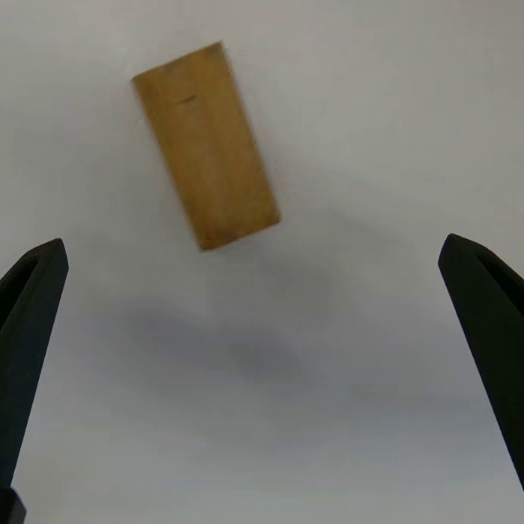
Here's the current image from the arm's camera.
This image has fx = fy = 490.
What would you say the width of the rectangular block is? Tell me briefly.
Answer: That'd be about 0.027 meters.
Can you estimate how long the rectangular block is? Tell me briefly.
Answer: It measures roughly 0.055 meters.
